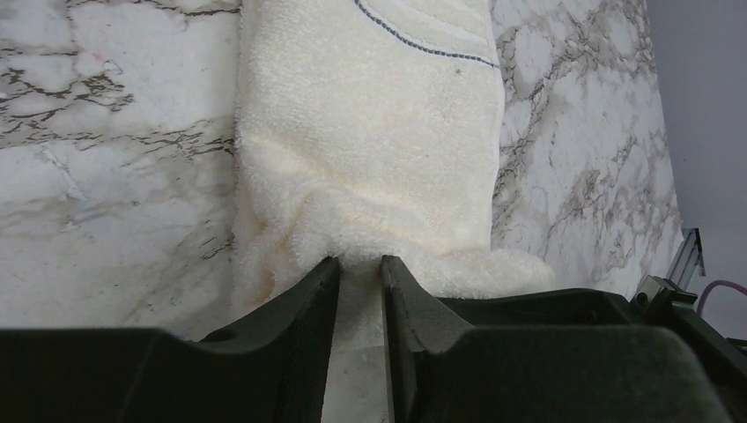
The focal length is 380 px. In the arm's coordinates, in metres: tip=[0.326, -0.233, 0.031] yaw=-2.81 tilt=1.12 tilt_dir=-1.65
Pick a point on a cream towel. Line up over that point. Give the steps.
Cream towel: at (369, 115)
Spot straight below the gripper: (358, 263)
Offset right in the image ≈ 0.013 m
Offset up in the image ≈ 0.065 m
Image right, in the arm's axes = (cos(yaw), sin(yaw)) = (cos(-2.81), sin(-2.81)) = (-0.946, -0.326)
Image up, in the arm's axes = (-sin(yaw), cos(yaw)) = (0.326, -0.946)
Move = offset right × image right + offset up × image up = 0.013 × (-0.946, -0.326) + 0.065 × (0.326, -0.946) = (0.009, -0.066) m
Goal = tip + move = (0.326, -0.233) + (0.009, -0.066) = (0.335, -0.299) m
Distance to move = √(0.009² + (-0.066)²) = 0.067 m
Lined up before moving (within 0.02 m)? 0.067 ≥ 0.02, so no
